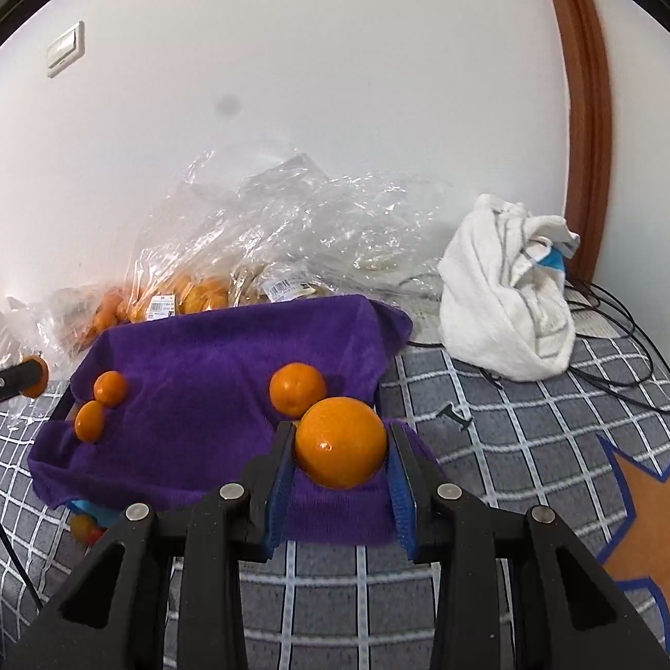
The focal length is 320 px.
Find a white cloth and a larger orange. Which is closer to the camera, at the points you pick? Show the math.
White cloth: at (504, 310), depth ≈ 22.1 cm
Larger orange: at (340, 445), depth ≈ 10.2 cm
Depths: 10.2 < 22.1
Answer: larger orange
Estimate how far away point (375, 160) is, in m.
0.372
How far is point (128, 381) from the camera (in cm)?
29.5
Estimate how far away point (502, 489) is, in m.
0.170
